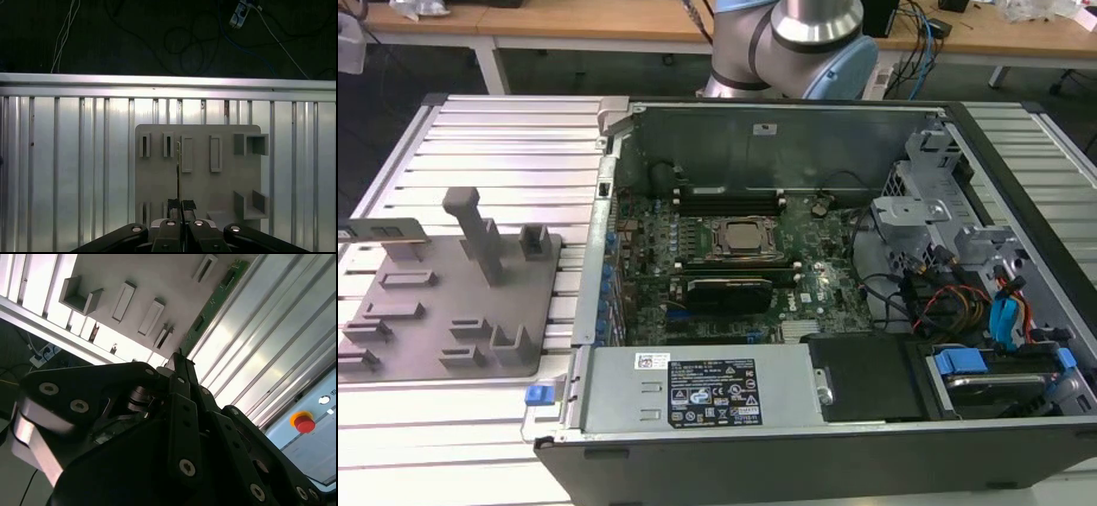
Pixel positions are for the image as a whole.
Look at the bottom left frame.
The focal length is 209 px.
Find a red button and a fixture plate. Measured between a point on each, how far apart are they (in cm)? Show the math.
Red button: at (303, 422), depth ≈ 34.1 cm
Fixture plate: at (157, 280), depth ≈ 28.7 cm
Difference in the image plane ≈ 31.8 cm
Depth difference = 34.1 - 28.7 = 5.4 cm
Total distance = sqrt(difference in the image plane^2 + depth difference^2) = sqrt(31.8^2 + 5.4^2) = 32.3 cm
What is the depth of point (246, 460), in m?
0.079
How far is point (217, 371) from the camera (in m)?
0.363
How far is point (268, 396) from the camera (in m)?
0.381
